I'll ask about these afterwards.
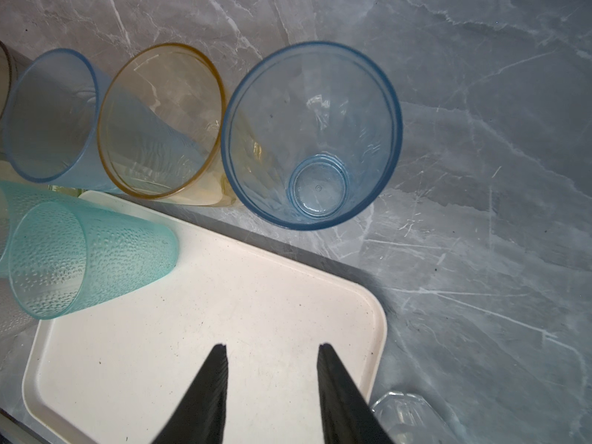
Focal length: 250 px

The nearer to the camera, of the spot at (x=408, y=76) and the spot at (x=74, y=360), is the spot at (x=408, y=76).
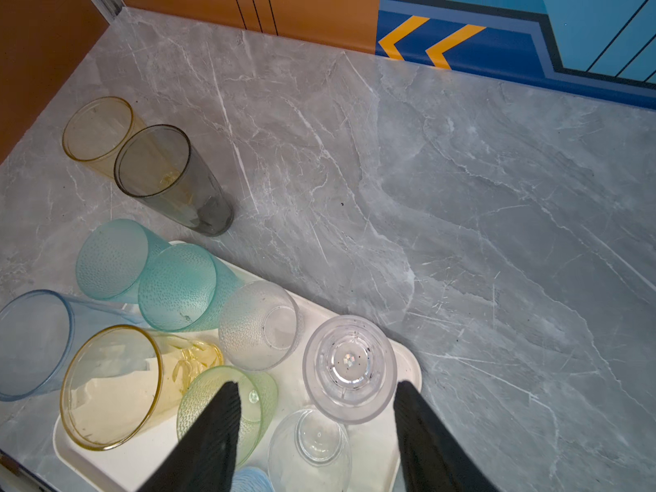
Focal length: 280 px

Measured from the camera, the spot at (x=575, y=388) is 312 millimetres away.
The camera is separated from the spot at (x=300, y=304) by 357 millimetres.
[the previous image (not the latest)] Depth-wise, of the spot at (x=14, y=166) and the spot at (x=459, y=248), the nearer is the spot at (x=14, y=166).
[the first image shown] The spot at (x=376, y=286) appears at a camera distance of 238 millimetres.
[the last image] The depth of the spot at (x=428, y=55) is 474 millimetres.
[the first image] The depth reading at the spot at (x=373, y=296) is 223 millimetres.
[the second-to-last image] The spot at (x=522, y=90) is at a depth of 228 millimetres.
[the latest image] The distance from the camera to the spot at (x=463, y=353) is 330 millimetres.
